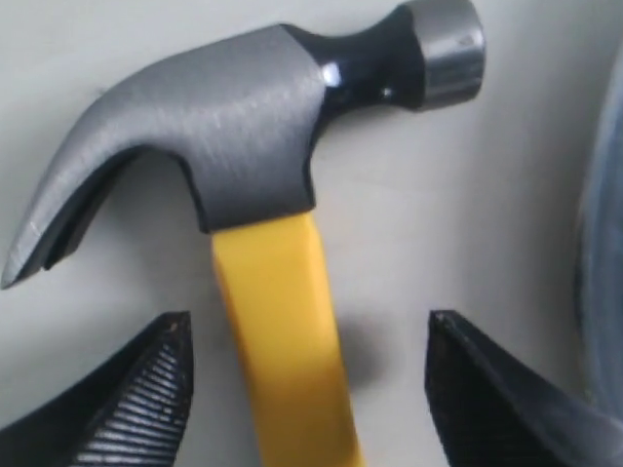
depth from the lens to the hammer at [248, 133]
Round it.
Somewhere near 10 centimetres.

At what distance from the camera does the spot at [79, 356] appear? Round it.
14 centimetres from the camera.

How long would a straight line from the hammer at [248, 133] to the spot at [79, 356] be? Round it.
Around 8 centimetres, point to point.

